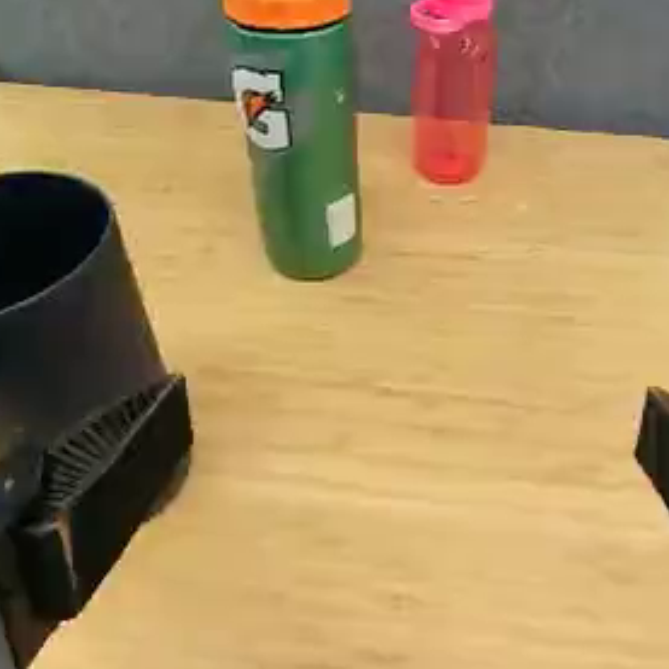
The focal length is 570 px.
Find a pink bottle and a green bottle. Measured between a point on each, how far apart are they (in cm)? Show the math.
Pink bottle: pixel (452, 18), depth ≈ 43.9 cm
Green bottle: pixel (286, 1), depth ≈ 30.7 cm
Offset across the image ≈ 11.0 cm
Depth offset = 43.9 − 30.7 = 13.2 cm
Straight-line distance = √(offset across the image² + depth offset²) = √(11.0² + 13.2²) = 17.2 cm
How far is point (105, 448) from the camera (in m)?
0.14
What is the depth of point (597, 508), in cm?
31.5
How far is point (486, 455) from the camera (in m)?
0.34
